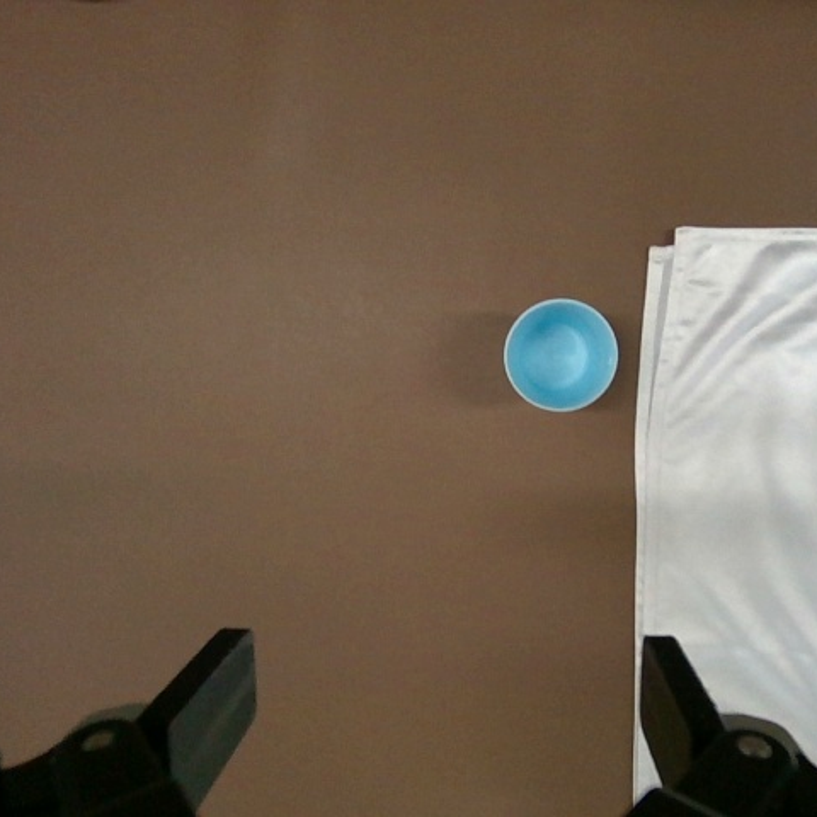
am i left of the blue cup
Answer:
yep
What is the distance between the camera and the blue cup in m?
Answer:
0.524
